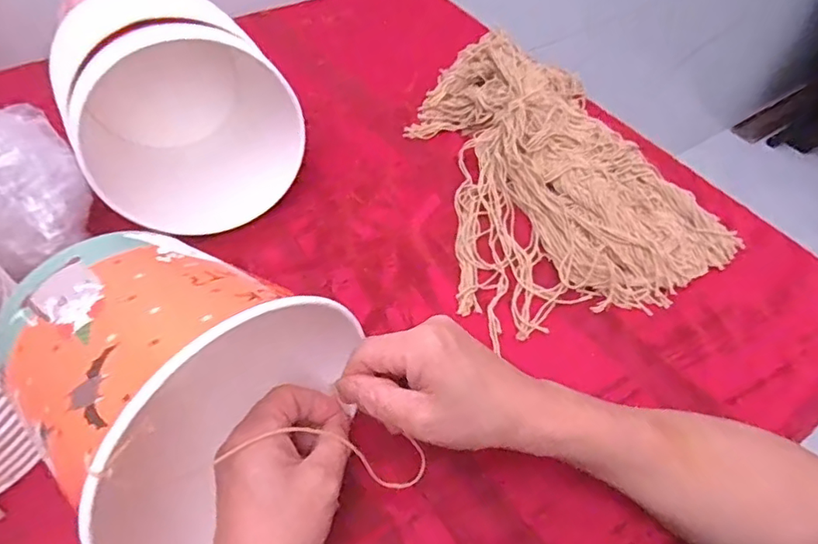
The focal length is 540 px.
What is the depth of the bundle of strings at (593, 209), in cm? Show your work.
Endpoints: (438, 76), (671, 302)
Real size ≈ 32.4 cm
Size in pixels = sqrt((671 - 438)^2 + (302 - 76)^2) = 325 px
Distance from the camera = focal length * real size / size in pixels = 540 * 32.4 / 325 = 53.8 cm
